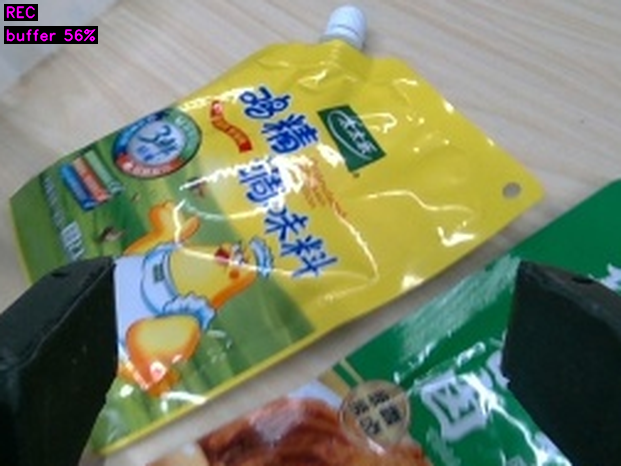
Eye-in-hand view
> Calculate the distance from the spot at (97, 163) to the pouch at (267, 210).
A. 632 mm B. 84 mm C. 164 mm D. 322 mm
B.
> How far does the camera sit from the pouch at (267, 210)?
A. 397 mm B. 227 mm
B.
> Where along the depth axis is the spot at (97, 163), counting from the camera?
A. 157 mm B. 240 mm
B.
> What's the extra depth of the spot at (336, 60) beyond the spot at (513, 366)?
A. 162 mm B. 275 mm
A.
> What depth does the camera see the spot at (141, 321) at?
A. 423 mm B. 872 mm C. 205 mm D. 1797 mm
C.
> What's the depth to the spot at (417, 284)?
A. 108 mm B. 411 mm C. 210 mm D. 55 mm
C.
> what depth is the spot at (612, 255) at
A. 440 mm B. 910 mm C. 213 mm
C.
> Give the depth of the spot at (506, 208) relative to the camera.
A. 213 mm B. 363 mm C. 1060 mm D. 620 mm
A.
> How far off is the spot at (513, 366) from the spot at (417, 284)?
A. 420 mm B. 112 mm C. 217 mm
B.
